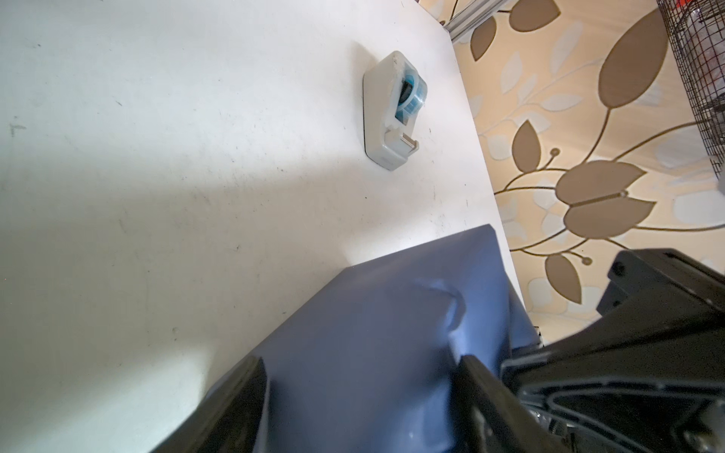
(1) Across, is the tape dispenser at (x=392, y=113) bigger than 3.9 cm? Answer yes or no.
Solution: yes
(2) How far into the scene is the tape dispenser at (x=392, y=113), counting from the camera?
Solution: Estimated at 277 mm.
